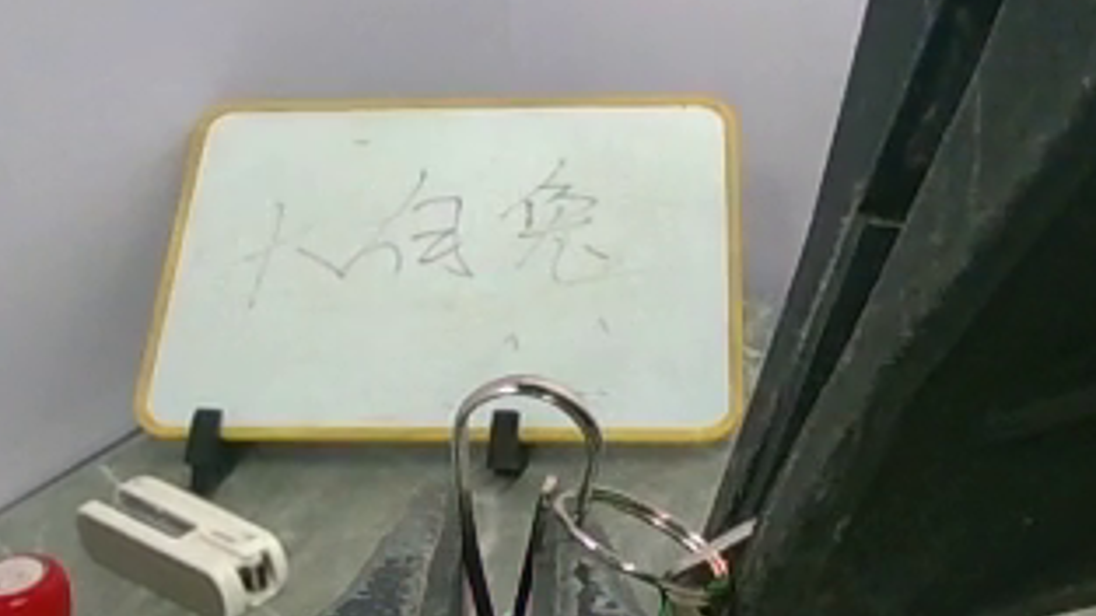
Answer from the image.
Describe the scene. A small framed board with handwriting stands on a greyish surface in front of a pale wall. A cream-coloured plastic object and part of something red are at the lower left, with metal loops near the bottom centre. A large dark object fills the right side.
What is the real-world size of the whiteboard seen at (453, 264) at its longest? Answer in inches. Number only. 11.8
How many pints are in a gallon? There are eight pints in a gallon.
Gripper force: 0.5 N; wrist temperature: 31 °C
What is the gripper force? 0.5 N
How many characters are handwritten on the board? Three characters
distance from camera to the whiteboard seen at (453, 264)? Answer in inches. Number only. 27.9
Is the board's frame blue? No, the frame around the board is yellow.
